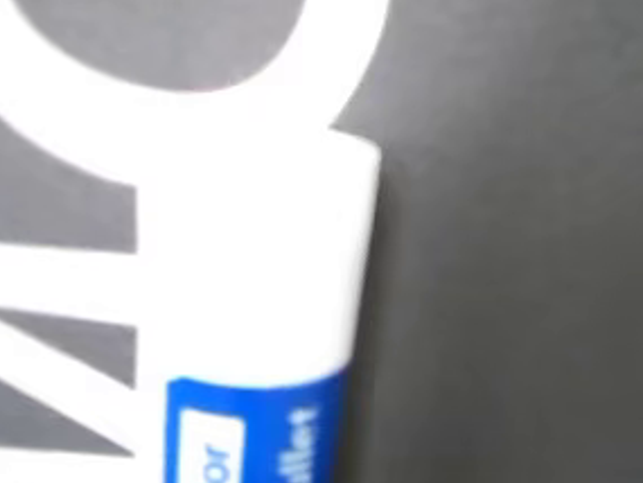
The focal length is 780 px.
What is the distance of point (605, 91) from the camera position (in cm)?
6.9

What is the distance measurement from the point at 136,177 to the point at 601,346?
0.05 metres

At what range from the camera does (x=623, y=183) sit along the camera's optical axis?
0.07 metres

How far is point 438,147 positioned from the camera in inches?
2.81

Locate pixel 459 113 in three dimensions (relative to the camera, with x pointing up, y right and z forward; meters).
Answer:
(0.011, 0.012, 0.071)

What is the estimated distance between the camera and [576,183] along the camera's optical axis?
0.07 m

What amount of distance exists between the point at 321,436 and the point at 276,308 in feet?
0.04

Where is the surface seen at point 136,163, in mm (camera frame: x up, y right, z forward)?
(7, -17, 73)

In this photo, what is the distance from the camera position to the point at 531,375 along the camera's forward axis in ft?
0.25

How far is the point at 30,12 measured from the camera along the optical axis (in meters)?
0.07

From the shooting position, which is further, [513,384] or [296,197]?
[513,384]

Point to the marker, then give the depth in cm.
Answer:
[258,475], 6.1 cm

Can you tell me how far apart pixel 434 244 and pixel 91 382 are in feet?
0.12

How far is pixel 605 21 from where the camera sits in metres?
0.07

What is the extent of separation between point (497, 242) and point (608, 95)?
1.5 cm

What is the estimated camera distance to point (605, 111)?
7.0 centimetres

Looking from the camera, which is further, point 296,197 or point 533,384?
point 533,384
